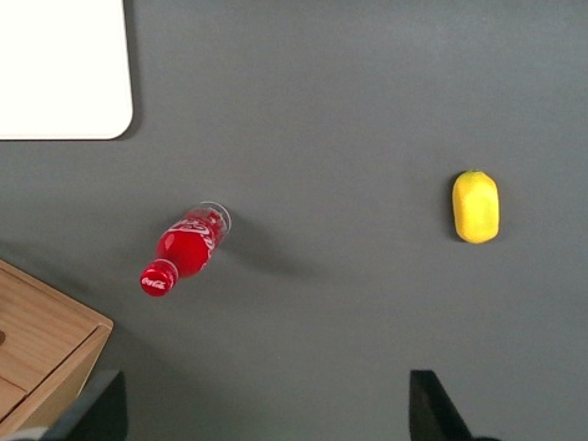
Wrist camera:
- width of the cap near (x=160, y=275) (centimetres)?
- About 2.6 centimetres.
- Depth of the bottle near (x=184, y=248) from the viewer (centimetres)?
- About 45.8 centimetres.
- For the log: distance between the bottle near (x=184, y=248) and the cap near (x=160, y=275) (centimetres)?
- About 5.3 centimetres.
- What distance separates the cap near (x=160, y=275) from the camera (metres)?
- About 0.410 metres.
